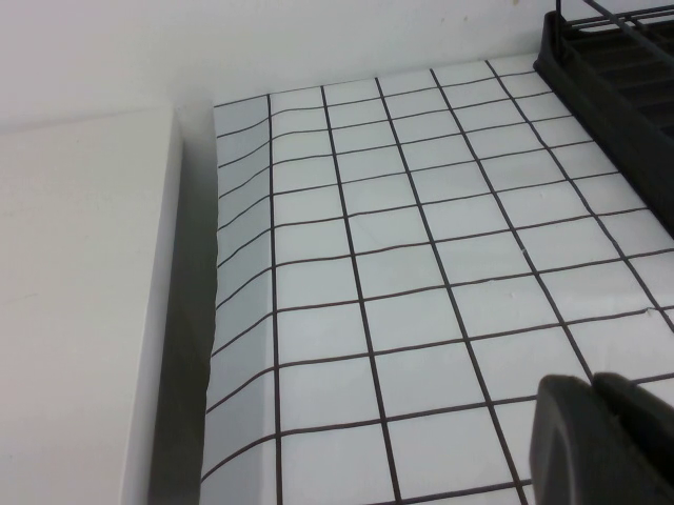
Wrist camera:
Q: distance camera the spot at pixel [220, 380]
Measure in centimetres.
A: 33.6 cm.
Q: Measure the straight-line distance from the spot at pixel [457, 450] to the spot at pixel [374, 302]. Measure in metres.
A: 0.103 m.
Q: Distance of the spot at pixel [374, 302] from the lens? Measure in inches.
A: 14.2 in.
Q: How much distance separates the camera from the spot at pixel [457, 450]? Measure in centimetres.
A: 28.3 cm.
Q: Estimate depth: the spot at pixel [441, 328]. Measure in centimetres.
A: 34.0 cm.
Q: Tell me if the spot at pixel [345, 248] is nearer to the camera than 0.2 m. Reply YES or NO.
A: NO.
